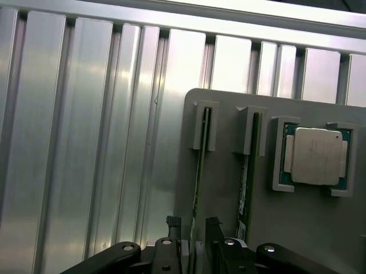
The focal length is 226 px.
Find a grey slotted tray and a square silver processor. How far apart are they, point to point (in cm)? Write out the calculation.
Grey slotted tray: pixel (223, 189), depth ≈ 18.1 cm
Square silver processor: pixel (316, 156), depth ≈ 17.1 cm
Gap across the image ≈ 7.5 cm
Depth gap = 18.1 - 17.1 = 1.0 cm
Total distance = √(gap across the image² + depth gap²) = √(7.5² + 1.0²) = 7.6 cm
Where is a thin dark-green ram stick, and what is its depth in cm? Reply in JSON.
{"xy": [200, 172], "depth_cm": 15.7}
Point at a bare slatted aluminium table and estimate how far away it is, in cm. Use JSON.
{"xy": [86, 143], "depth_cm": 18.4}
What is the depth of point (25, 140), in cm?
18.2
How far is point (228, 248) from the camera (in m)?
0.10
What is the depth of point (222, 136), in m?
0.18
